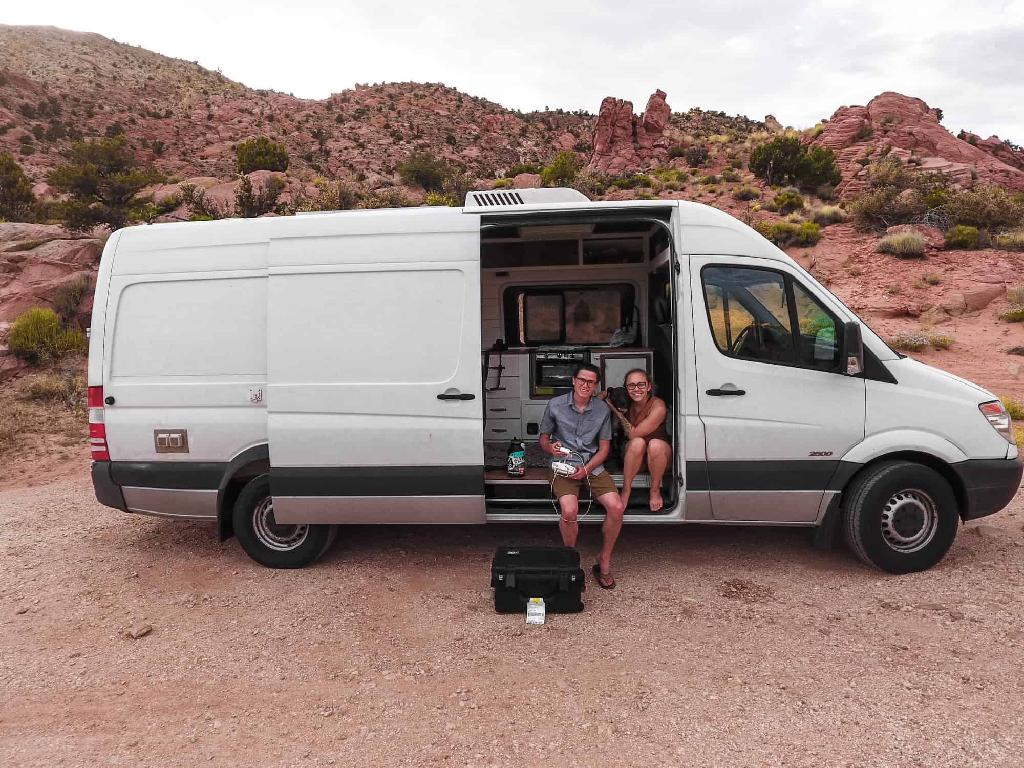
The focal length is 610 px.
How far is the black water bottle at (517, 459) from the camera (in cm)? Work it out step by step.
Opposite edges: (516, 436), (516, 477)
Physical size ≈ 31.5 cm
Size in the image = 477 - 436 = 41 px
Distance = focal length × physical size / size in the image = 610 × 31.5 / 41 = 468.7 cm
